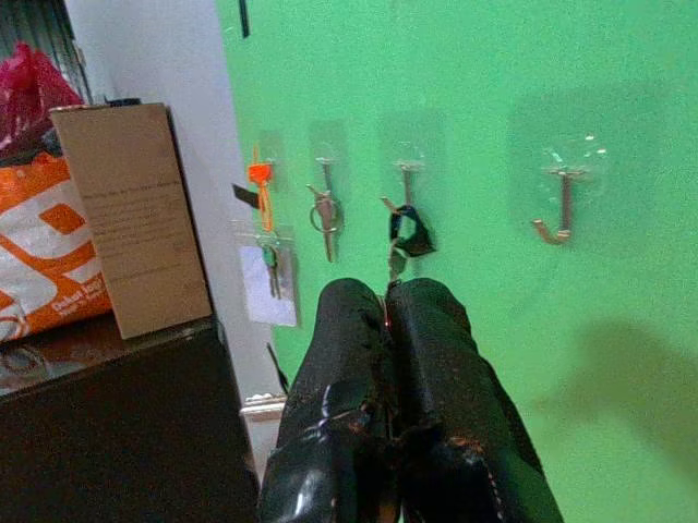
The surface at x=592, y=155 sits 5.5 inches from the camera.
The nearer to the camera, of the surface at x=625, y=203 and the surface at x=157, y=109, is the surface at x=625, y=203.
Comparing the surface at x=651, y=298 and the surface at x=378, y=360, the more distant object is the surface at x=651, y=298.
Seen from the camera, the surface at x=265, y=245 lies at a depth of 14.7 inches.
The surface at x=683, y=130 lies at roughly 4.6 inches from the camera.
